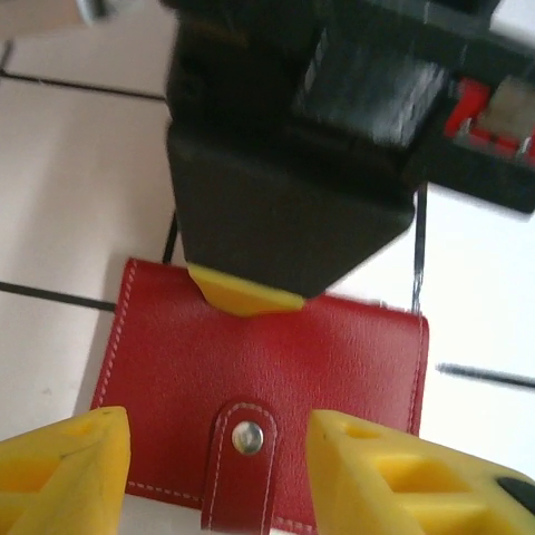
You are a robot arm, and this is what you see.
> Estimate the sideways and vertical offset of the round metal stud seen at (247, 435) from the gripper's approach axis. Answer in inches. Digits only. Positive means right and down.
+0.4, +1.4
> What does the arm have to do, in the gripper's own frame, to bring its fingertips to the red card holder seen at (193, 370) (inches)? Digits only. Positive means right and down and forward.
-0.3, +0.9, +1.8
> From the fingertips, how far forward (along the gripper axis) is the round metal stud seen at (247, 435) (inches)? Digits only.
1.2
